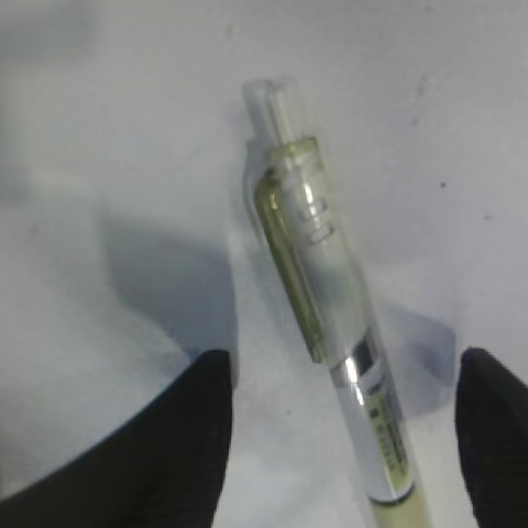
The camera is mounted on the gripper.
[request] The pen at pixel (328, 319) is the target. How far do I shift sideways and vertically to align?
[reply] 0.3 centimetres left, then 1.9 centimetres up.
